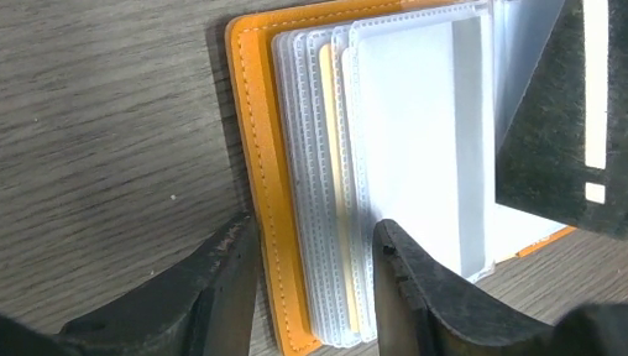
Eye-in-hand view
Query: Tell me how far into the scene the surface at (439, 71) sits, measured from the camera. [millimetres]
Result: 153 millimetres
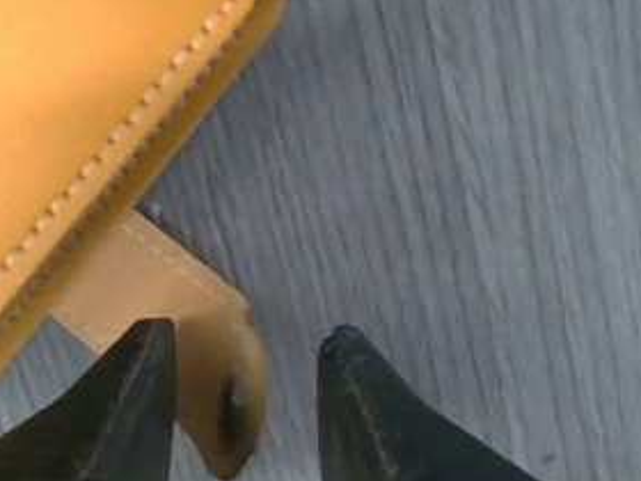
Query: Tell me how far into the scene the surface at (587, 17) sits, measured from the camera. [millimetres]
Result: 158 millimetres
